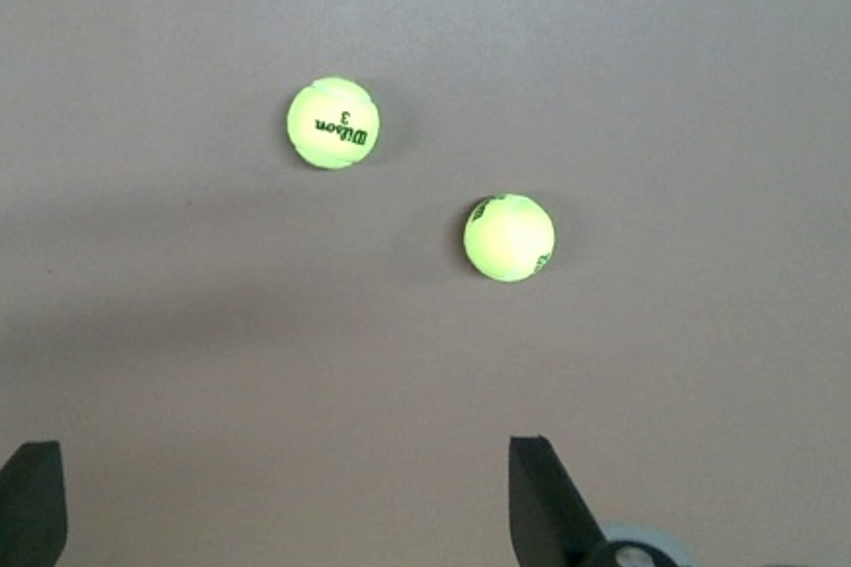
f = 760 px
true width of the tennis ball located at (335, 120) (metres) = 0.065
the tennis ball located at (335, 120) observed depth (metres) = 0.549
